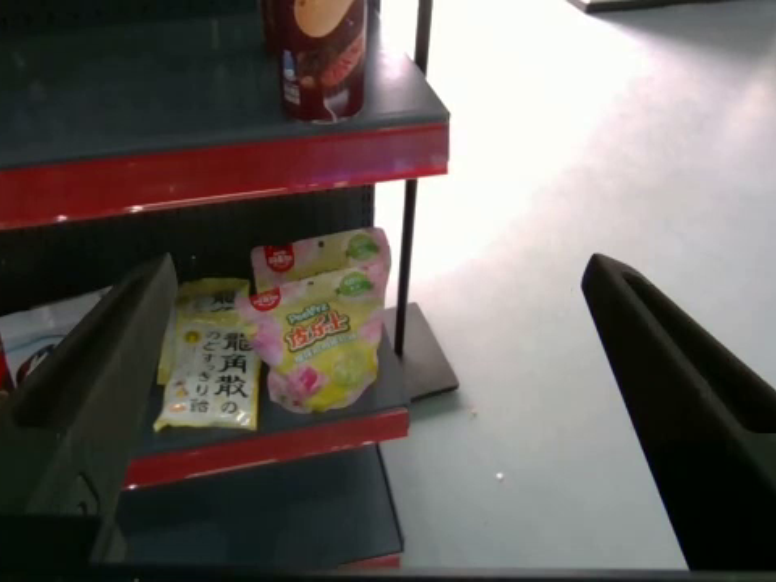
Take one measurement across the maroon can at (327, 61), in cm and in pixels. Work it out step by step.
Physical size: about 6.1 cm
Edge pixels: (280, 61), (364, 61)
Size in the image = 364 - 280 = 84 px
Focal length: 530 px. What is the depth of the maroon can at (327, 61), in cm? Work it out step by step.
Depth = focal length * physical size / size in the image = 530 * 6.1 / 84 = 38.5 cm
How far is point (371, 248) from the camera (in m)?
0.65
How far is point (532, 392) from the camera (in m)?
1.51
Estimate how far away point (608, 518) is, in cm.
128.1
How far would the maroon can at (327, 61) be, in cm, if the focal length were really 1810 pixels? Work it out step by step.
Depth = focal length * physical size / size in the image = 1810 * 6.1 / 84 = 131.4 cm
